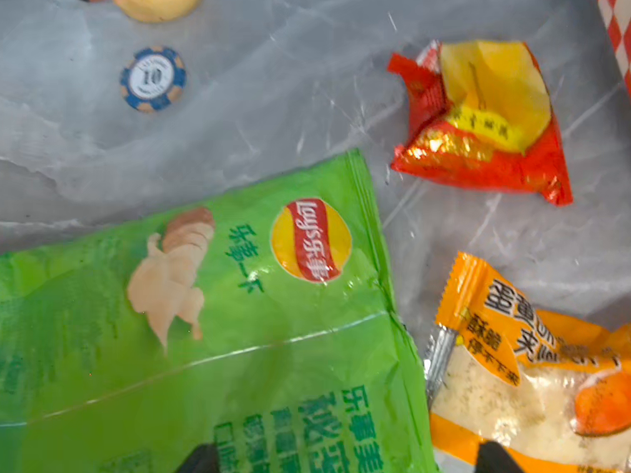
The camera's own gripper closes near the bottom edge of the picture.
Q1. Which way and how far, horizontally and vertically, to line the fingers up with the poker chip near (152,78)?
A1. Aligning the claw with the poker chip near (152,78) in the gripper's own frame takes 113 mm left and 50 mm up.

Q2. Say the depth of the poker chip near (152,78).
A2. Relative to the camera, the poker chip near (152,78) sits at a depth of 250 mm.

